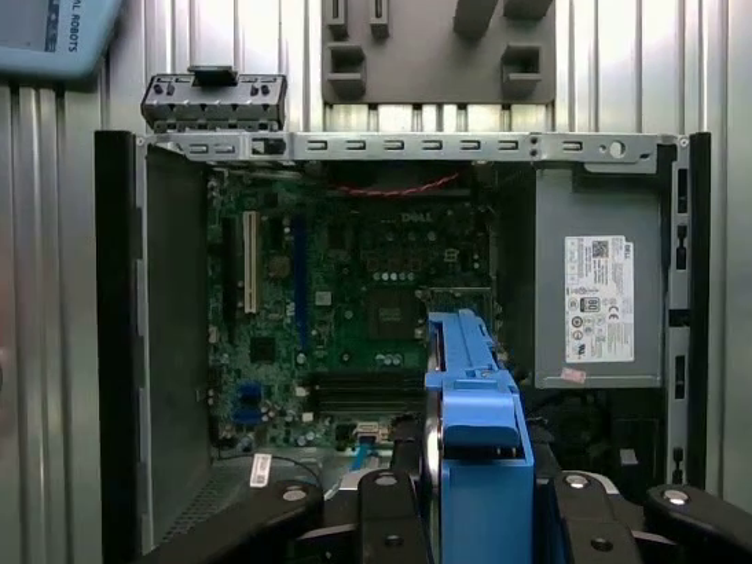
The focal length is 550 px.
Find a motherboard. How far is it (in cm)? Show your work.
Position in the image: (330, 274)
Edge pixels: (209, 310), (494, 310)
Span in the image = 494 - 209 = 285 px
Actual span ~ 24.4 cm
Distance from the camera = focal length * actual span / span in the image = 550 * 24.4 / 285 = 47.1 cm
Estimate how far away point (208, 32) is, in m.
0.478
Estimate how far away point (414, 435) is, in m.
0.138
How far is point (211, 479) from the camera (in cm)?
45.2
